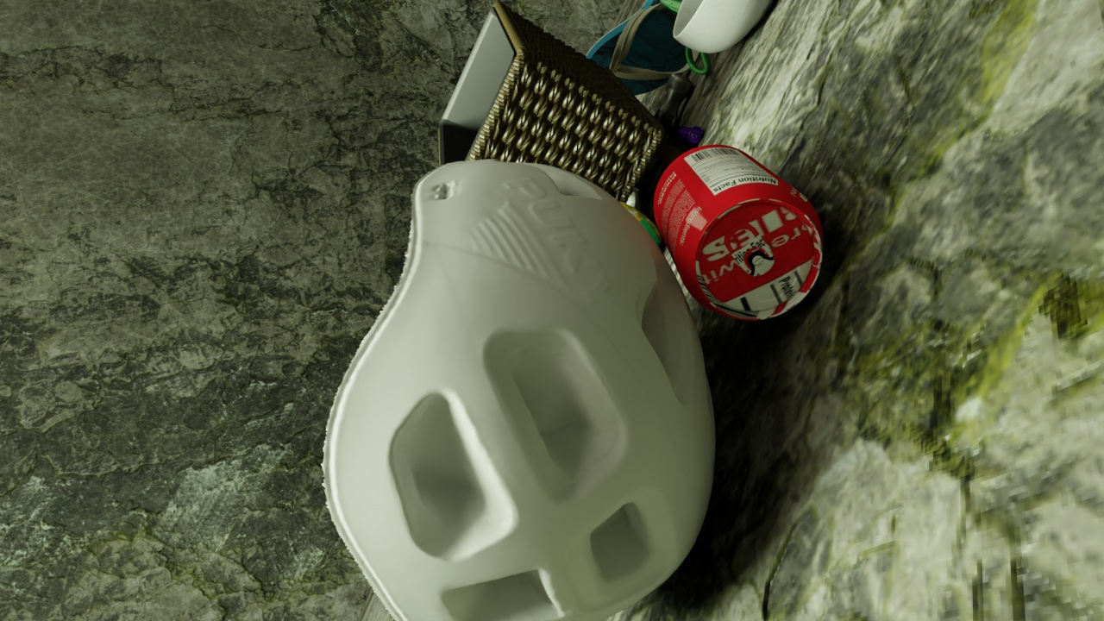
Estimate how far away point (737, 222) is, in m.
0.41
